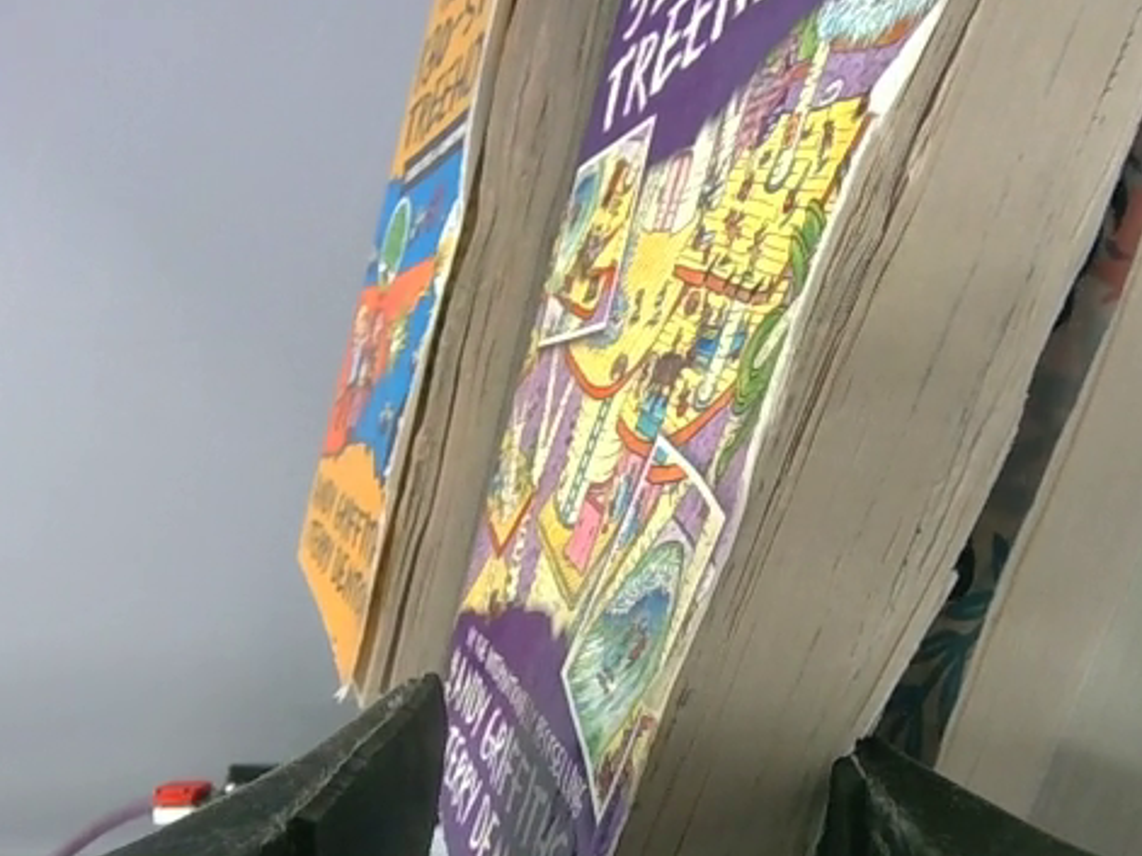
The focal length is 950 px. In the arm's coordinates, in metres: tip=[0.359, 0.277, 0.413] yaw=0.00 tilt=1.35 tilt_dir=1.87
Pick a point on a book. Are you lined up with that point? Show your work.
Book: pixel (381, 374)
Spot straight below the gripper: (608, 693)
Error right in the image ≈ -0.103 m
Error up in the image ≈ 0.105 m
Image right, in the arm's axes = (cos(yaw), sin(yaw)) = (cos(0.00), sin(0.00)) = (1.000, 0.000)
Image up, in the arm's axes = (-sin(yaw), cos(yaw)) = (0.000, 1.000)
Move = error right × image right + error up × image up = -0.103 × (1.000, 0.000) + 0.105 × (0.000, 1.000) = (-0.103, 0.105) m
Goal = tip + move = (0.359, 0.277) + (-0.103, 0.105) = (0.256, 0.382) m
Length of the move = √((-0.103)² + 0.105²) = 0.147 m
Lined up (within 0.02 m)? 0.147 ≥ 0.02, so no
